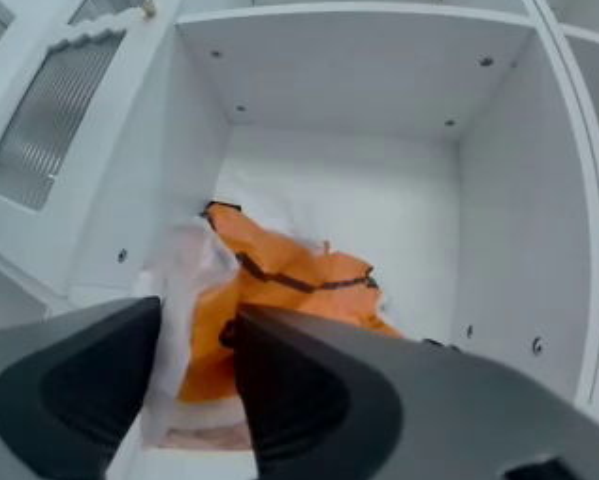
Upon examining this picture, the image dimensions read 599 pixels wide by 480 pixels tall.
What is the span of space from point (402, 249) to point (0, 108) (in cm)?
60.8

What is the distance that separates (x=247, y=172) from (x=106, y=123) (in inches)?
10.04

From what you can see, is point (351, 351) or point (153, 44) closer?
point (351, 351)

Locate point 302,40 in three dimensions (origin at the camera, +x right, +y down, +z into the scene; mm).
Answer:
(15, -201, 252)

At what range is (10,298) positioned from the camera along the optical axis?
12.42 inches

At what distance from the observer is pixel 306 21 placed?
0.228 m

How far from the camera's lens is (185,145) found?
31.7 centimetres

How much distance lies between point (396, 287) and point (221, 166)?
0.313 metres

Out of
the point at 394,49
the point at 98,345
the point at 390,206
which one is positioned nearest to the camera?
the point at 98,345

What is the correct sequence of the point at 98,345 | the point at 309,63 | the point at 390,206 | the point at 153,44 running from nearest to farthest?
the point at 98,345
the point at 153,44
the point at 309,63
the point at 390,206

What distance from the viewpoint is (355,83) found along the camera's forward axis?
31.7 centimetres

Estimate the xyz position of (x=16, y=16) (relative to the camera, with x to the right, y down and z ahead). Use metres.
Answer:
(-1.531, -1.189, 0.717)

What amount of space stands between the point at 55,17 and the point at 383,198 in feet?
1.983

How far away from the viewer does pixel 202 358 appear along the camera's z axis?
0.350 ft

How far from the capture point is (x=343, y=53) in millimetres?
268

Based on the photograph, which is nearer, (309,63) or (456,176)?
(309,63)

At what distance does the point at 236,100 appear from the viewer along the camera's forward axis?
0.373 meters

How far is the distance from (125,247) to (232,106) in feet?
0.877

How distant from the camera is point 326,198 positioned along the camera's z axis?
0.426 m

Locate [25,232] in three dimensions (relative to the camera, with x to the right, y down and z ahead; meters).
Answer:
(-0.247, 0.011, 0.189)

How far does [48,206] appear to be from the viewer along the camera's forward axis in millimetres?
190

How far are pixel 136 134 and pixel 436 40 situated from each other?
0.310 metres

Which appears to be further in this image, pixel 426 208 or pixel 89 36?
pixel 426 208
